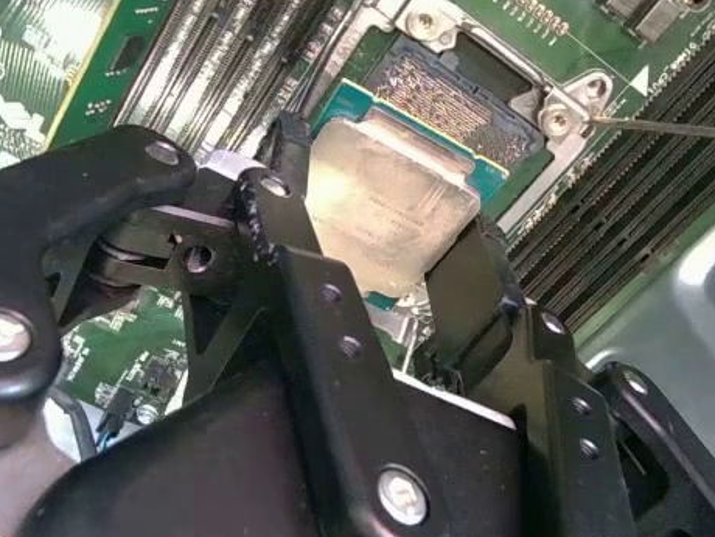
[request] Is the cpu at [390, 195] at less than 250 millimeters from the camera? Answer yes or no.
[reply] yes
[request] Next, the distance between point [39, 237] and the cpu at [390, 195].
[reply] 83 millimeters
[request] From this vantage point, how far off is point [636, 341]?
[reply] 201 millimeters
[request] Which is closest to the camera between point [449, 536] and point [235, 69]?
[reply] point [449, 536]
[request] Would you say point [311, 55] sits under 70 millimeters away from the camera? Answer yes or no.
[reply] no
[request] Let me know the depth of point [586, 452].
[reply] 88 millimeters
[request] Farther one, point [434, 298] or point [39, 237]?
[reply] point [434, 298]
